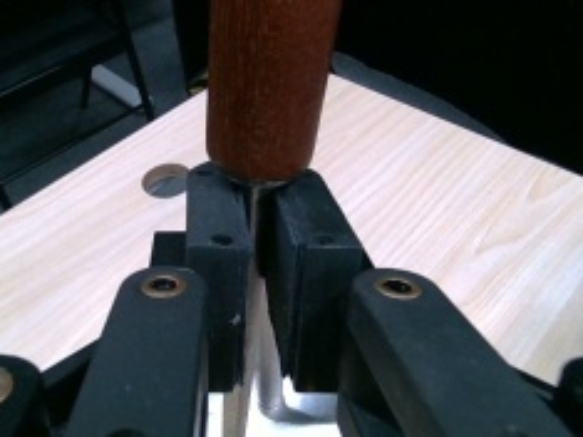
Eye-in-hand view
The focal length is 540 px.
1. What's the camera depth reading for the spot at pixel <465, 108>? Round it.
Around 128 centimeters.
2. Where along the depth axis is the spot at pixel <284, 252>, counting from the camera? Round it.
Depth: 9 centimeters.
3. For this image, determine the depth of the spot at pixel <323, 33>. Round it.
The spot at pixel <323, 33> sits about 9 centimeters away.
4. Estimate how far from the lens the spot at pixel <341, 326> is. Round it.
I'd say 9 centimeters.
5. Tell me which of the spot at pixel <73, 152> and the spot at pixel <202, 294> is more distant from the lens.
The farther one is the spot at pixel <73, 152>.
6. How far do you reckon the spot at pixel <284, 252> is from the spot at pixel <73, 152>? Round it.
Around 162 centimeters.
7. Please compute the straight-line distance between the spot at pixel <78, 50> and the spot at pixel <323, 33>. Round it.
Just about 116 centimeters.
